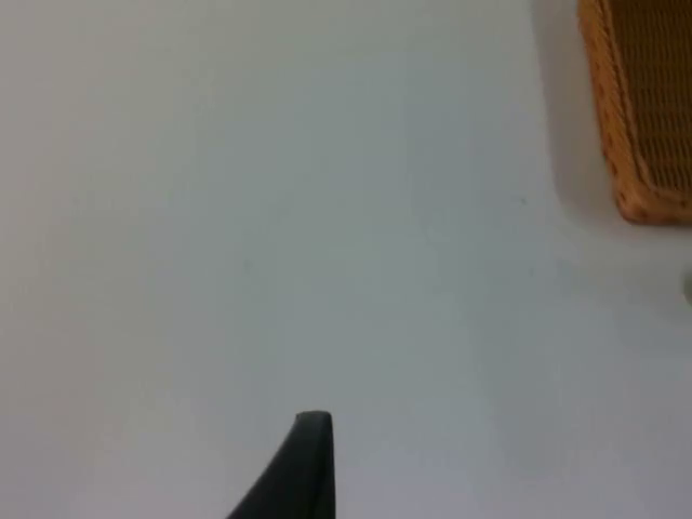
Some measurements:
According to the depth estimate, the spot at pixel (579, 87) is 55.7 cm from the camera.
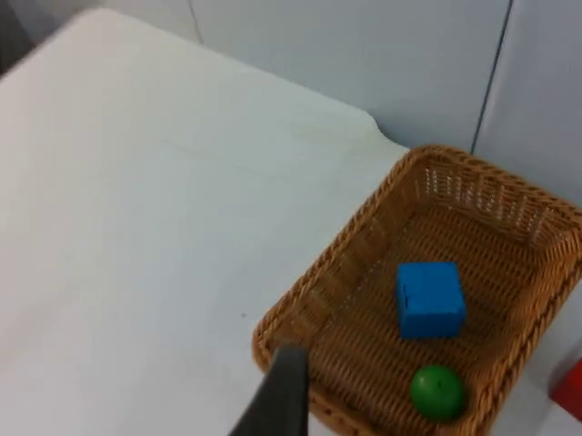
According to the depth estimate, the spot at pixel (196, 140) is 68.9 cm from the camera.
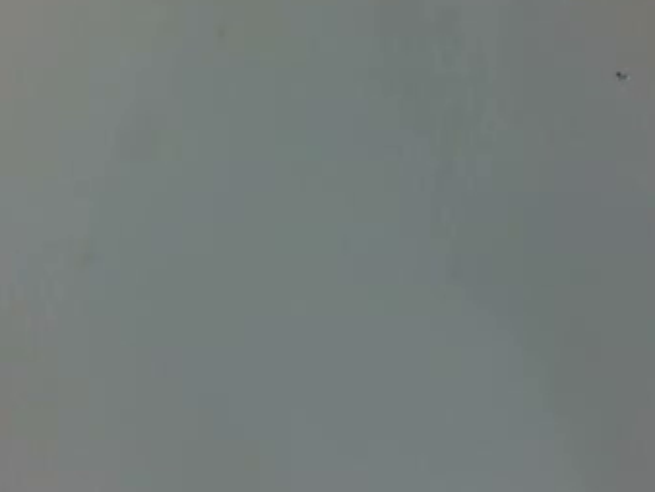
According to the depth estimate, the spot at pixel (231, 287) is 41.8 cm from the camera.
